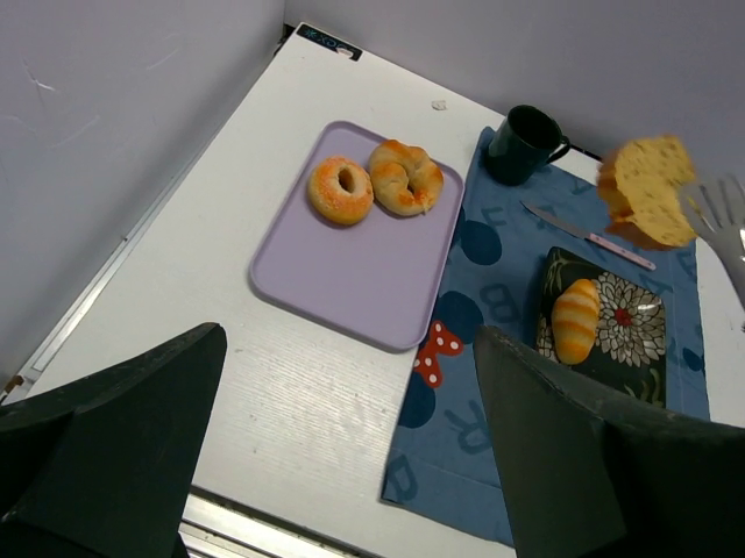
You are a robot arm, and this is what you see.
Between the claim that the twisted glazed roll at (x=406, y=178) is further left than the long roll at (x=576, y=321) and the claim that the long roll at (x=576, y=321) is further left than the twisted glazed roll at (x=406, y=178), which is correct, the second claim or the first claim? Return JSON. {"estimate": "the first claim"}
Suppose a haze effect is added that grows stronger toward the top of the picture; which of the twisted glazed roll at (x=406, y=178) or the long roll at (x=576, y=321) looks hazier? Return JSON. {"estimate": "the twisted glazed roll"}
